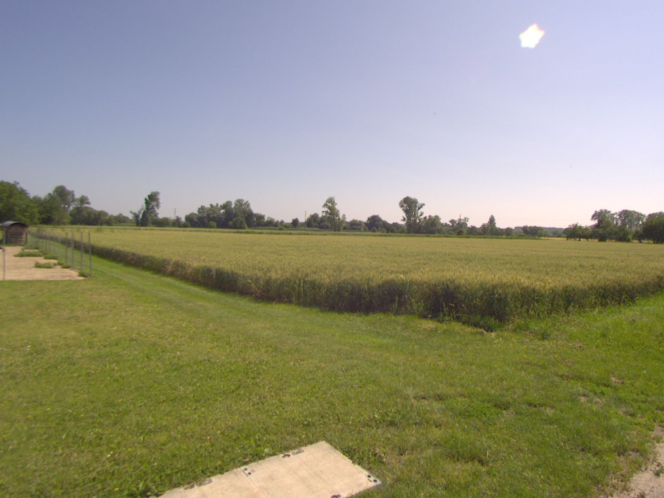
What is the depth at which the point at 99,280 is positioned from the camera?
17345 mm

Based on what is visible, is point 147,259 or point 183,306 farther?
point 147,259

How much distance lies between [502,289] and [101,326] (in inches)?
281

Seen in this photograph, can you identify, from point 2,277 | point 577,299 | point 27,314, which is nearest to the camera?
point 577,299

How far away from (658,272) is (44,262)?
28778mm

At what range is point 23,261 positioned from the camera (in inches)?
1054

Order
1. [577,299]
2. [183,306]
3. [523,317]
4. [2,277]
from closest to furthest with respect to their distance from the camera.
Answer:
[523,317]
[577,299]
[183,306]
[2,277]

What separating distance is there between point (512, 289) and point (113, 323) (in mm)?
7280

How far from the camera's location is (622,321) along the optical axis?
7.43 metres

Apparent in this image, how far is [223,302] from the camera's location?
1279cm

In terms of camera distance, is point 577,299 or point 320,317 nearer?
point 577,299

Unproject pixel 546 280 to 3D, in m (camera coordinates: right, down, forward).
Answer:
(4.40, 0.62, 9.20)

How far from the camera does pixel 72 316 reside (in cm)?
955

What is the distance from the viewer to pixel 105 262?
91.6 ft

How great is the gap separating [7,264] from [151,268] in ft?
26.5

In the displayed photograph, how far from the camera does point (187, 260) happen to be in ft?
65.9

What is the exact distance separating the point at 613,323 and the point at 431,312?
3031mm

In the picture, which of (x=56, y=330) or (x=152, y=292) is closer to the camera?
(x=56, y=330)

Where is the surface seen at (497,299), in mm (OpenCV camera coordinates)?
(2910, 848, 7908)

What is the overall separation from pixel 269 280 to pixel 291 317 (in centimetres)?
393

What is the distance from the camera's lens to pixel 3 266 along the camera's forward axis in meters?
23.7

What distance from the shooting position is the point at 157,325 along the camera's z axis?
8600 millimetres

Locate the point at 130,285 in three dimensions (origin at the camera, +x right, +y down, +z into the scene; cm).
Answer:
(-692, 120, 1609)
